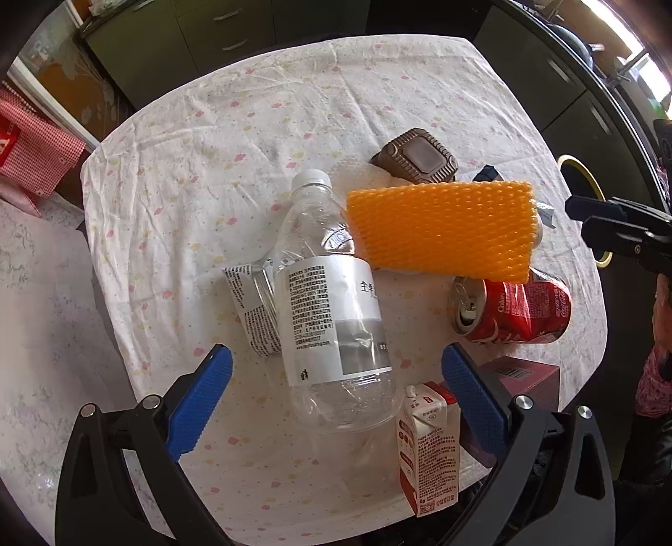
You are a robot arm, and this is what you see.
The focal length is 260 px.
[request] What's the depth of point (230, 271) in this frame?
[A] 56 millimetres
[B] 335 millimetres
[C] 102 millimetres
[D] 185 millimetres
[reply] [D]
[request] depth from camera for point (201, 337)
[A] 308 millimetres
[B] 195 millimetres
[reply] [B]
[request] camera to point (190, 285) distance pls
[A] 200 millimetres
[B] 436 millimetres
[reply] [A]
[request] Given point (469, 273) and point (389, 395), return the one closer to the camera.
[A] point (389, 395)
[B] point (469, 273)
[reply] [A]
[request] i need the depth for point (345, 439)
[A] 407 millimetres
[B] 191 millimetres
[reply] [B]
